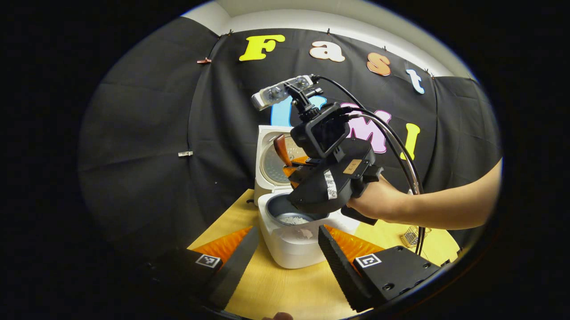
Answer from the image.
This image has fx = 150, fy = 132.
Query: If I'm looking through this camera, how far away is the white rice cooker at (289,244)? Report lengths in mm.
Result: 236 millimetres
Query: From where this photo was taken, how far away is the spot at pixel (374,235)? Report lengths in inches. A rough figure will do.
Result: 17 inches
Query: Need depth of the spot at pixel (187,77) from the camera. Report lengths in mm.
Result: 545 millimetres
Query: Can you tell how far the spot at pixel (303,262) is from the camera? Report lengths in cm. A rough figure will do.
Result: 27 centimetres
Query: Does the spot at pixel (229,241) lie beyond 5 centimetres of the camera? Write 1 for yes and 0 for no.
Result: 1
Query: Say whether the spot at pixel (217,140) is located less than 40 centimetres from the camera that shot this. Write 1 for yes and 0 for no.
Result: 0
